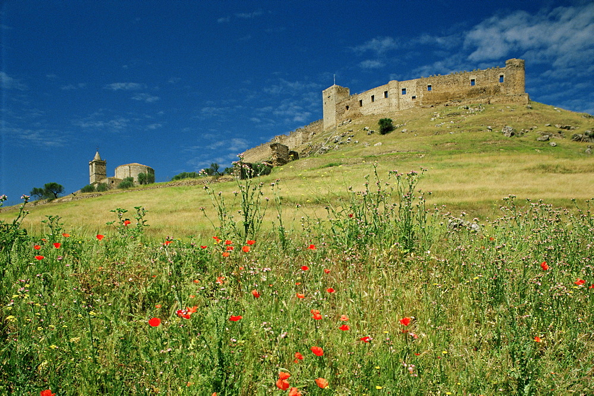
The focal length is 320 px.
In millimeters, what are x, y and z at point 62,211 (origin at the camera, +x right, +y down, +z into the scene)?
(-14985, 836, 20688)

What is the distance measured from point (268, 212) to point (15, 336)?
33.8 ft

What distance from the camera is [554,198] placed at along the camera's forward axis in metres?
12.6

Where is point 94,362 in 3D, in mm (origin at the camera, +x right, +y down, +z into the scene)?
(-1354, 1102, 2166)

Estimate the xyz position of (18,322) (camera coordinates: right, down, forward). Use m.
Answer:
(-2.20, 0.98, 2.55)

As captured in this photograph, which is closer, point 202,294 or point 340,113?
point 202,294

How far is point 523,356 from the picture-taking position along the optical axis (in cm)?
235

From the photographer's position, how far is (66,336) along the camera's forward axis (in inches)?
96.6

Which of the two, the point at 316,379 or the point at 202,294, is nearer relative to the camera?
the point at 316,379

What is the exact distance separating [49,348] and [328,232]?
363 centimetres

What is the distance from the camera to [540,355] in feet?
8.87

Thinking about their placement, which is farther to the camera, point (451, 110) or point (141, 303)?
point (451, 110)

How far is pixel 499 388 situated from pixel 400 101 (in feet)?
220

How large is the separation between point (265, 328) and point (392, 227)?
322cm

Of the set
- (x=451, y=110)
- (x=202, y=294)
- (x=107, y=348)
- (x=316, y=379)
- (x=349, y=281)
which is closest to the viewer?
(x=316, y=379)

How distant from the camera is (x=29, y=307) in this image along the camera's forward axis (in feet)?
9.10

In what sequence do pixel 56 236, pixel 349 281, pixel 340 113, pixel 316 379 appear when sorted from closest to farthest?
pixel 316 379 → pixel 349 281 → pixel 56 236 → pixel 340 113

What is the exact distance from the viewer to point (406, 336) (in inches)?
95.8

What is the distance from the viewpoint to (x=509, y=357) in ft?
8.36

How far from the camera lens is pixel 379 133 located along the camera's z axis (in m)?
50.5

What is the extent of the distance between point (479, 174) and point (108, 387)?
71.8 ft

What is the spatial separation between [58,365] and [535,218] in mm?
6467

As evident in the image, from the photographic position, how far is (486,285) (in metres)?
3.34
